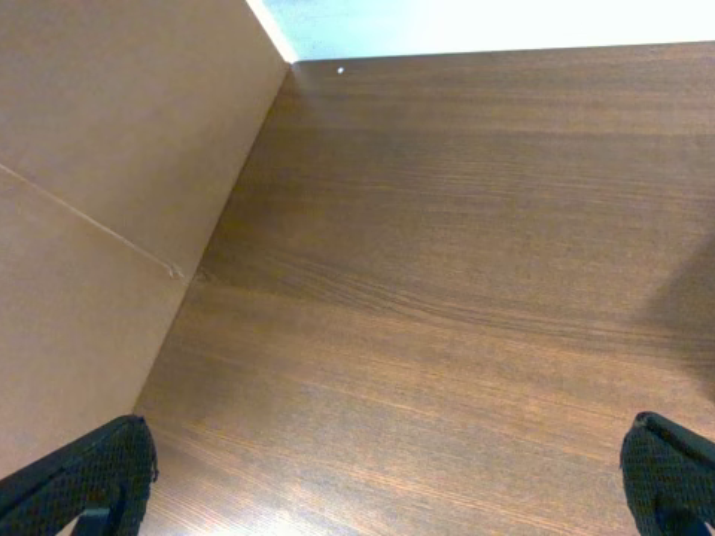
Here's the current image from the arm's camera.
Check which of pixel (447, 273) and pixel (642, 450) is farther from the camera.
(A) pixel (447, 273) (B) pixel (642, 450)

A

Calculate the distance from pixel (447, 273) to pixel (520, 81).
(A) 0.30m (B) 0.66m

A

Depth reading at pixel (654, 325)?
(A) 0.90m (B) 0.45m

B

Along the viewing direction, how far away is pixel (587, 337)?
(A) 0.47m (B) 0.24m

A

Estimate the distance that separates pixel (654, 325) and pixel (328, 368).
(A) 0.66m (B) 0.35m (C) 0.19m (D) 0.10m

B

